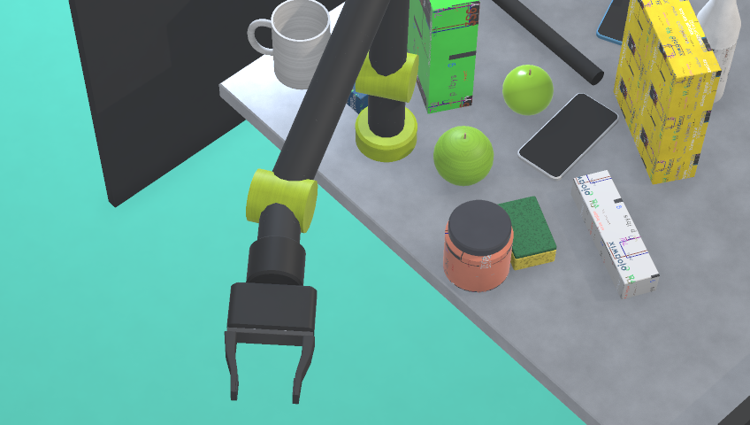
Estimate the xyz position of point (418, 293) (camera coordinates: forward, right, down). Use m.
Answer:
(2.956, 0.076, 0.140)

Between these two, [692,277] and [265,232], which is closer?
[265,232]

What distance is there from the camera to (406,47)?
2184mm

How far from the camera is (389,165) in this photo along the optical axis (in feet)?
7.606

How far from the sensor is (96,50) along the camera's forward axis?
2.744 meters

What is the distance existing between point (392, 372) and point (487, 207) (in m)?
0.763

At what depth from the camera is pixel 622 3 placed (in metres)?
2.488

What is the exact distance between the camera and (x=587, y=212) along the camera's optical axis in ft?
7.340

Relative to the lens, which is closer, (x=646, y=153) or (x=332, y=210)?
(x=646, y=153)

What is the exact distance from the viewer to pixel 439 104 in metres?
2.362

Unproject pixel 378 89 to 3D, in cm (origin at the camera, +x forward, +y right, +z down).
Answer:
(221.3, 0.5, -15.9)

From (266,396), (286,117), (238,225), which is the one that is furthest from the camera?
(238,225)

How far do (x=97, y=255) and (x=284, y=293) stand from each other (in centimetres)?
113.4

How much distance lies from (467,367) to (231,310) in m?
1.011

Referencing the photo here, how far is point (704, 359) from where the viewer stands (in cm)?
213.7

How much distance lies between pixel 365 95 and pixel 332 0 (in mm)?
830

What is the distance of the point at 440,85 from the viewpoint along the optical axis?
2.329 meters
